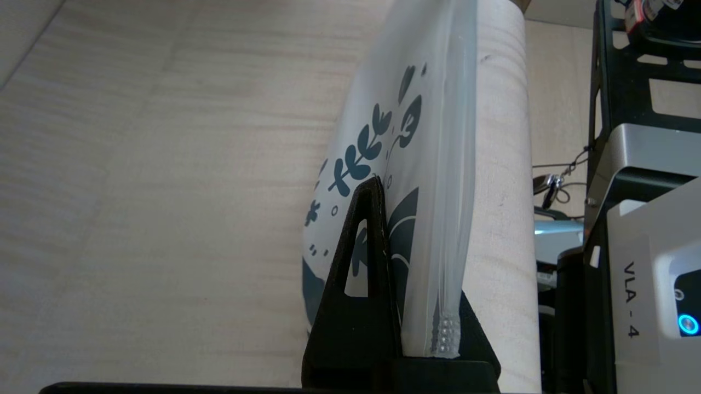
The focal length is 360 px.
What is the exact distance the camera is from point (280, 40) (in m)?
0.27

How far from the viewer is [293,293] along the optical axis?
190 mm

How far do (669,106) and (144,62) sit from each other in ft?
1.65

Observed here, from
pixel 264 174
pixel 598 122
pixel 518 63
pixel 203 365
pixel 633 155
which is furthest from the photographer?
pixel 598 122

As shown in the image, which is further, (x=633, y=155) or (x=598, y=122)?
(x=598, y=122)

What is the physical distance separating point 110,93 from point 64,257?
0.12m

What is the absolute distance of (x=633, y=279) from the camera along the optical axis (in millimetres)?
296

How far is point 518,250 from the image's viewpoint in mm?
203

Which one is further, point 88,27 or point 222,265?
point 88,27

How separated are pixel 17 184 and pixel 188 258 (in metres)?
0.12

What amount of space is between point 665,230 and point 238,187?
0.32 meters

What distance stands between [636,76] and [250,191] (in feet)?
1.43

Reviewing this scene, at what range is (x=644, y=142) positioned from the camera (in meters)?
0.35

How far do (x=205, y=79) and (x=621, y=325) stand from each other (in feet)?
1.27

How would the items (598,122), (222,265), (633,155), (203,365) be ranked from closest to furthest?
1. (203,365)
2. (222,265)
3. (633,155)
4. (598,122)

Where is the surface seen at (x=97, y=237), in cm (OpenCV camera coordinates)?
(-14.7, 2.2, 20.2)

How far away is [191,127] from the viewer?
0.23 meters

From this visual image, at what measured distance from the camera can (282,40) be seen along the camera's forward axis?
0.870 feet

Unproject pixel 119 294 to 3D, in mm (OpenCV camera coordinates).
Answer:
(-126, 52, 189)

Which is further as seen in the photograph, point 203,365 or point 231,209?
point 231,209

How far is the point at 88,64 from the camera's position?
254 millimetres

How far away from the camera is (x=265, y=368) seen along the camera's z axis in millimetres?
175

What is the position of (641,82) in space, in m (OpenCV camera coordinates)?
(0.317, -0.128, 0.386)
